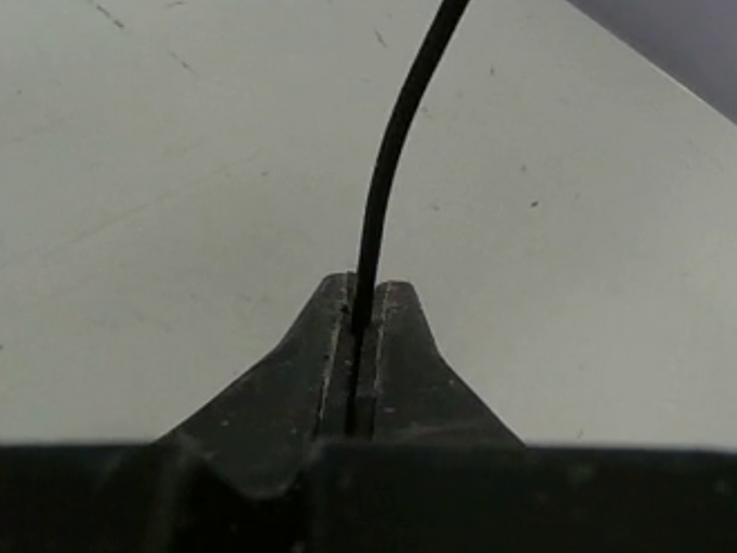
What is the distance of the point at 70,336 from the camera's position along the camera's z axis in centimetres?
24.7

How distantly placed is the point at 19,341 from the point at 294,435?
0.179 meters

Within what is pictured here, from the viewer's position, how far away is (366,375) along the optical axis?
0.331 ft

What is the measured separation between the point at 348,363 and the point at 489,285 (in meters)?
0.227

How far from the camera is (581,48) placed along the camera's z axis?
483 millimetres

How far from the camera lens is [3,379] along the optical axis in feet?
0.763

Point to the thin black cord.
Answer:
(446, 21)

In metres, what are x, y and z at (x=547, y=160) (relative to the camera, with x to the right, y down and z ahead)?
(0.082, -0.053, 0.396)

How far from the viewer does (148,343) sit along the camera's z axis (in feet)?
0.840

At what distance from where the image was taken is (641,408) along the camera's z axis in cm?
31.6

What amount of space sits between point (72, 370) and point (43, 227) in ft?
0.168

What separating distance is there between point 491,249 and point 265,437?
26.5cm

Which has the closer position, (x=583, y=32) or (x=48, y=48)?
(x=48, y=48)

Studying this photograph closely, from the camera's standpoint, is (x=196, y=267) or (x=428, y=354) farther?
(x=196, y=267)

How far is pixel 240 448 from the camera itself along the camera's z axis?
0.080m

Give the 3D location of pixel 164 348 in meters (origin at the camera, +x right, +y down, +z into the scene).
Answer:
(-0.058, 0.020, 0.257)

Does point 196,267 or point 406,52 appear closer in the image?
point 196,267

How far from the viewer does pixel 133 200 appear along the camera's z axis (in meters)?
0.287
